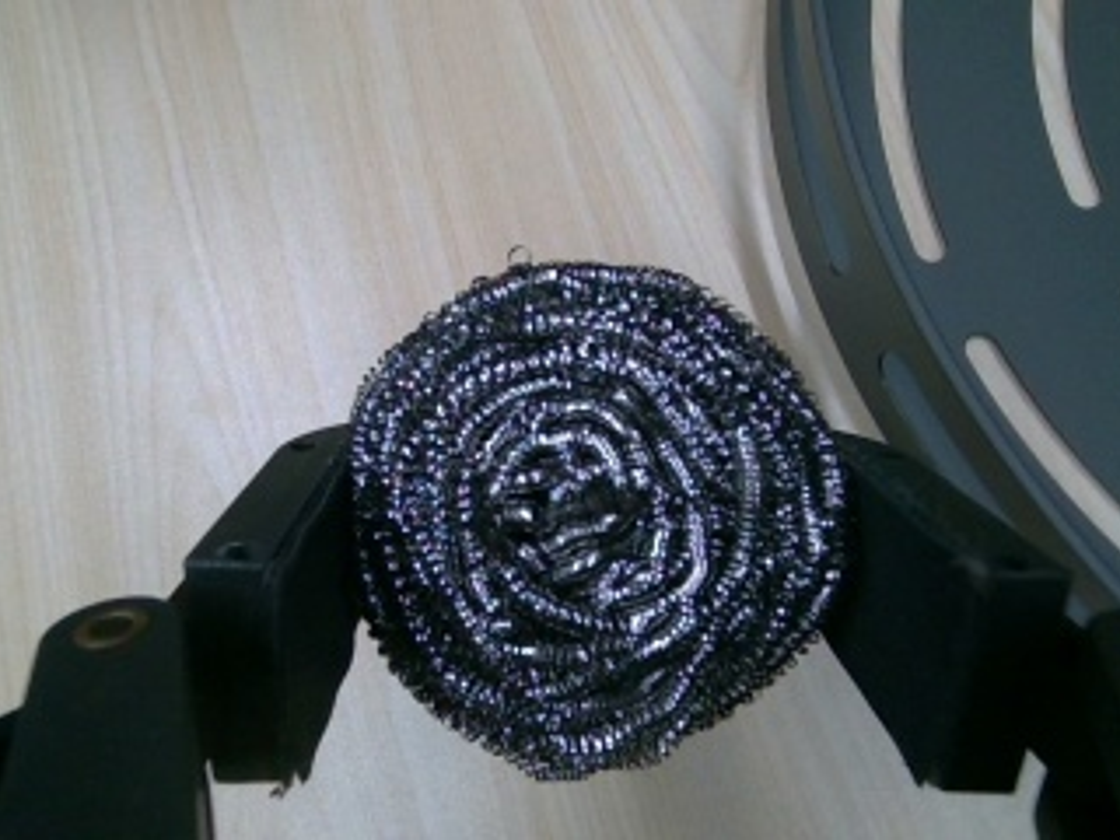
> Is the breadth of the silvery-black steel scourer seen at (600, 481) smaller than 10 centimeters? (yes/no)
Yes
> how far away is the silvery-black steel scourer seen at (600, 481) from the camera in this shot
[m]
About 0.072 meters
